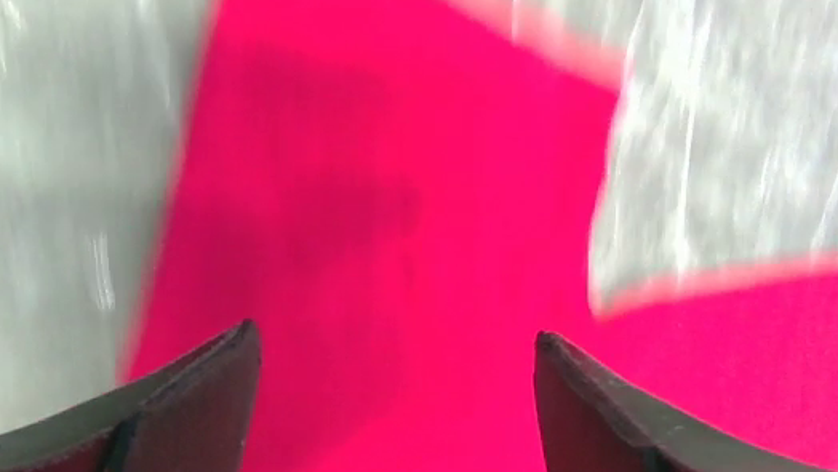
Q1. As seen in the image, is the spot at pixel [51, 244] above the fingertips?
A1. Yes.

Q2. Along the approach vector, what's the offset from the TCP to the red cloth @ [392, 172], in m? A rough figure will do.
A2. 0.08 m.

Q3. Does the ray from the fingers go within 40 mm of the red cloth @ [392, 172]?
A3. Yes.

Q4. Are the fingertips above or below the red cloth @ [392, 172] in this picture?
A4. Below.

